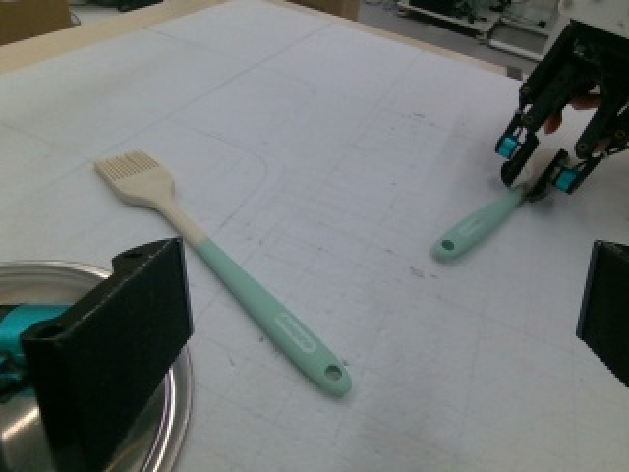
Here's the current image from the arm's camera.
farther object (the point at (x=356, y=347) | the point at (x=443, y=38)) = The point at (x=443, y=38).
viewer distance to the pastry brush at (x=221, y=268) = 9 inches.
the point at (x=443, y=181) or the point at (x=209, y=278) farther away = The point at (x=443, y=181).
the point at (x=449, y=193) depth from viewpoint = 12 inches.
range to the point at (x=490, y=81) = 19 inches.
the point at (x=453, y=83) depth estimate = 18 inches.
